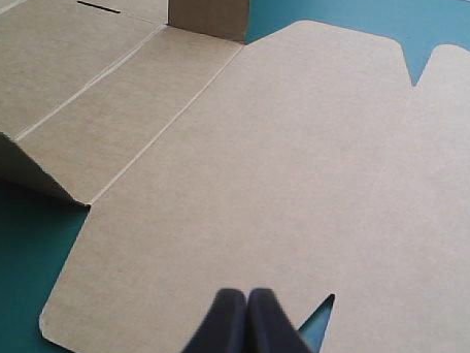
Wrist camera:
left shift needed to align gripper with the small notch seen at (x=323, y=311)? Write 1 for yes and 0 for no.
0
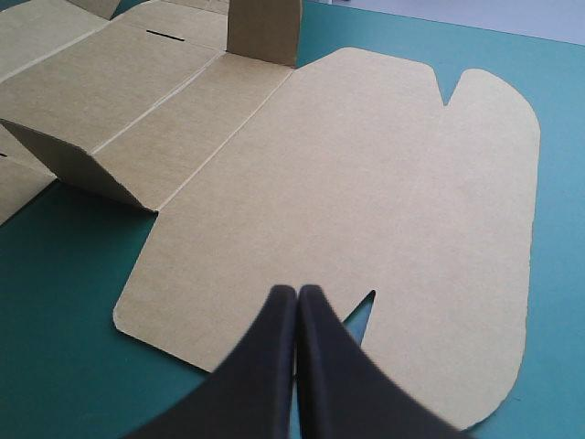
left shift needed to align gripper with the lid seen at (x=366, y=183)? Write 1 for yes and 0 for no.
0
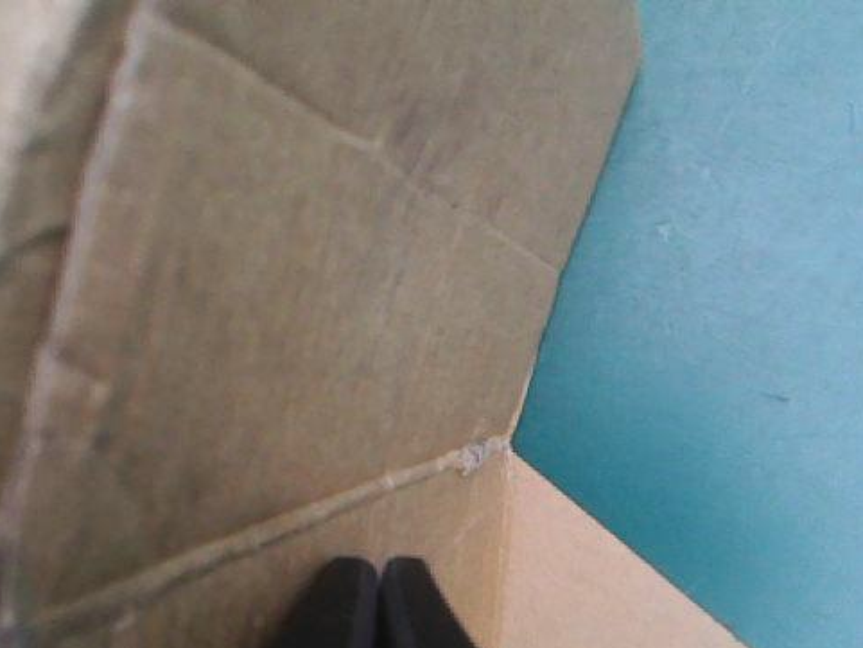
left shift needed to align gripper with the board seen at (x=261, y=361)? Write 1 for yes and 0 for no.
1
